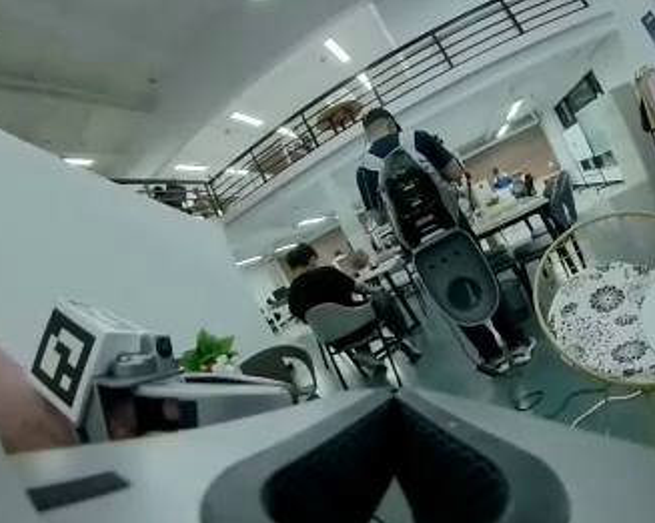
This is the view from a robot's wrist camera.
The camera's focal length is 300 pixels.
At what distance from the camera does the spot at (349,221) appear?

496.4cm

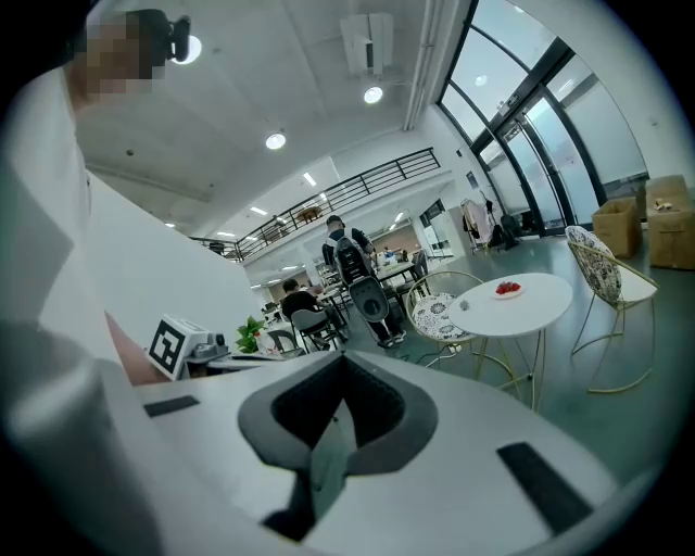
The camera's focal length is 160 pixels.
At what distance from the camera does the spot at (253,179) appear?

446.7cm

